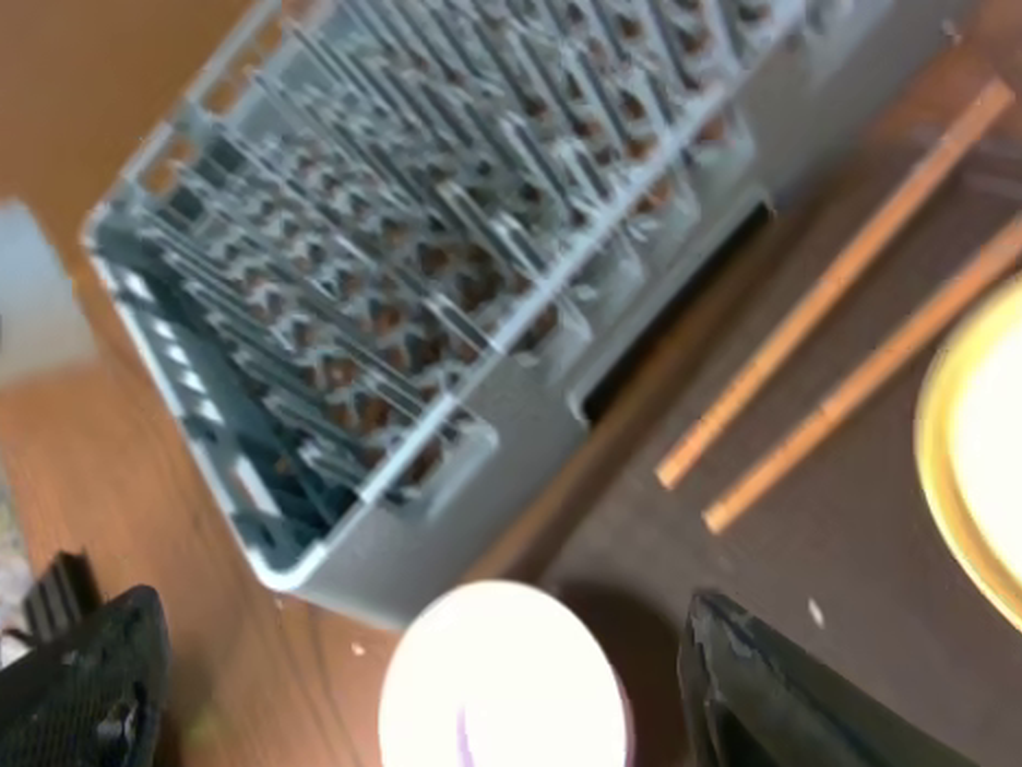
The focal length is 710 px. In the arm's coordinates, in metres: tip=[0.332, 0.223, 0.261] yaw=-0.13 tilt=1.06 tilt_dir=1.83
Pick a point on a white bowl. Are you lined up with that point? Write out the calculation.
White bowl: pixel (507, 689)
Going straight down, the gripper lands at: (790, 743)
Offset right in the picture ≈ -0.123 m
Offset up in the picture ≈ 0.027 m
Picture right, in the arm's axes = (cos(yaw), sin(yaw)) = (cos(-0.13), sin(-0.13)) = (0.992, -0.130)
Picture up, in the arm's axes = (-sin(yaw), cos(yaw)) = (0.130, 0.992)
Move = offset right · picture right + offset up · picture up = -0.123 · (0.992, -0.130) + 0.027 · (0.130, 0.992) = (-0.119, 0.043) m
Target = tip + move = (0.332, 0.223) + (-0.119, 0.043) = (0.213, 0.266) m
Length of the move = √((-0.119)² + 0.043²) = 0.127 m
Lined up (within 0.02 m)? 0.127 ≥ 0.02, so no
